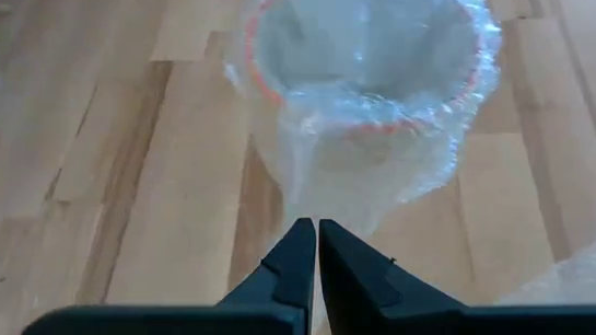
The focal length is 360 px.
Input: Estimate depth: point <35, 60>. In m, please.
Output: 0.283 m
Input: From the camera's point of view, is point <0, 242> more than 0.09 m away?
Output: yep
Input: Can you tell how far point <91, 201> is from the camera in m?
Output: 0.223 m
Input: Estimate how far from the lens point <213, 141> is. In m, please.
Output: 0.240 m
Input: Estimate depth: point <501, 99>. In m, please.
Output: 0.245 m
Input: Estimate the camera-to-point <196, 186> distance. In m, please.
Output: 0.225 m
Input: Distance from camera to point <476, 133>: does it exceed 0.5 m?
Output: nope
